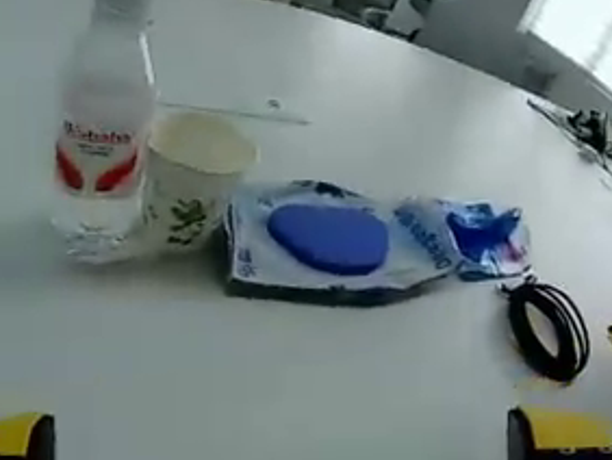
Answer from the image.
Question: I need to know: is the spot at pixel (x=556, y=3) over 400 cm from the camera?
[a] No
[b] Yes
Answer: a

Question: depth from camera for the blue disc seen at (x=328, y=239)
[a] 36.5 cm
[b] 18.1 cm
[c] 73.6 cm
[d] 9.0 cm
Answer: a

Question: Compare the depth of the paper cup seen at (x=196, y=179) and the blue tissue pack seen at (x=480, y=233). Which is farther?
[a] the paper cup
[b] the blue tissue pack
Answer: b

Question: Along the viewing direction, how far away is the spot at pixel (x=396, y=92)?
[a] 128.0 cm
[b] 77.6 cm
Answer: b

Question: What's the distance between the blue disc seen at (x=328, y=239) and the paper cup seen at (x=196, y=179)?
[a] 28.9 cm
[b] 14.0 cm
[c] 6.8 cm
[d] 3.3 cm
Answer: b

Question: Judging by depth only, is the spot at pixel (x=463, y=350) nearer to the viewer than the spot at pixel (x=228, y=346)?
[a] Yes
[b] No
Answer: b

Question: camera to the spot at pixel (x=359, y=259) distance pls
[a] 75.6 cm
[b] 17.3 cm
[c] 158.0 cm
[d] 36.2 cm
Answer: d

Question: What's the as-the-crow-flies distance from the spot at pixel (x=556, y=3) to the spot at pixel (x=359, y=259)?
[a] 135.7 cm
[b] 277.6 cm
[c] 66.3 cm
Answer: b

